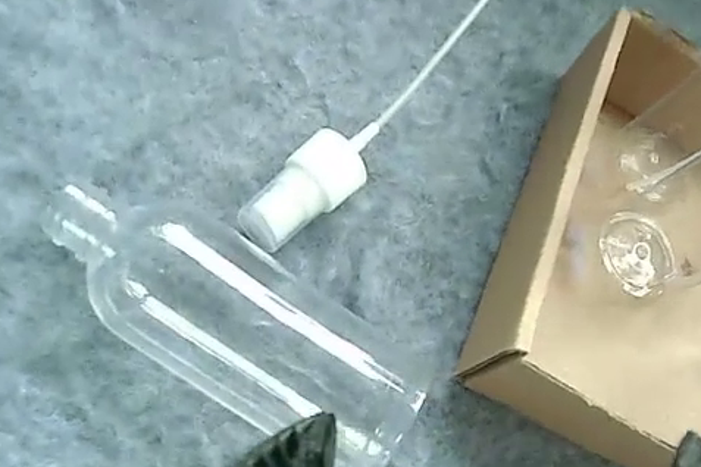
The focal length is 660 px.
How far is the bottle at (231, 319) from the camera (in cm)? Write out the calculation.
Real size ≈ 12.9 cm
Edge pixels: (53, 201), (404, 434)
Size in the image = √((404 − 53)² + (434 − 201)²) = 421 px
Depth = focal length × real size ÷ size in the image = 660 × 12.9 ÷ 421 = 20.2 cm
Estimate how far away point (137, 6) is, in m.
0.23
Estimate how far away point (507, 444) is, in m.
0.23
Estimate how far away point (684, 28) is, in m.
0.32
